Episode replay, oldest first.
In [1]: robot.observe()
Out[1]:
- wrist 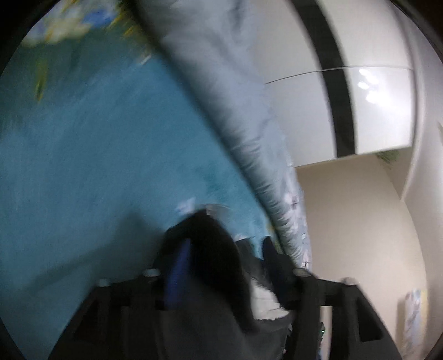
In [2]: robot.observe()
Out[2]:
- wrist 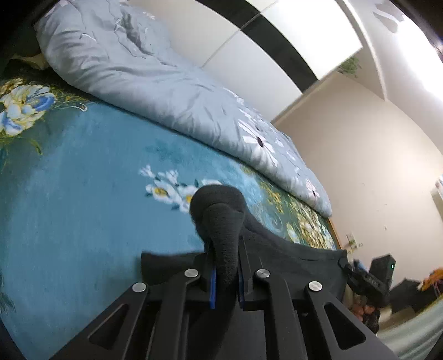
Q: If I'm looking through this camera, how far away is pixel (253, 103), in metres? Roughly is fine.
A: Approx. 1.6 meters.
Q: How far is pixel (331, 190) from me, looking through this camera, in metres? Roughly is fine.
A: Approx. 2.1 meters.
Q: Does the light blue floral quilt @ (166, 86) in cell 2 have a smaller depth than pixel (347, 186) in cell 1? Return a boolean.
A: True
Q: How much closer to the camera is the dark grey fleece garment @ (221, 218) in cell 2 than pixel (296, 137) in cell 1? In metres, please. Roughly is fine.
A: 1.5 meters.
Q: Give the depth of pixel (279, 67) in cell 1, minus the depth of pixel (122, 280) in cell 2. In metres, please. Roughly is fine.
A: 0.9 meters.
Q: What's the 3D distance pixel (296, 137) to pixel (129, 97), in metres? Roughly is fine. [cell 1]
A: Approx. 1.7 meters.
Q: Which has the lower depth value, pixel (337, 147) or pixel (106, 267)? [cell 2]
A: Pixel (106, 267).
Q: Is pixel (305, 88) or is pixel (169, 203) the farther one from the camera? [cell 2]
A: Pixel (305, 88).
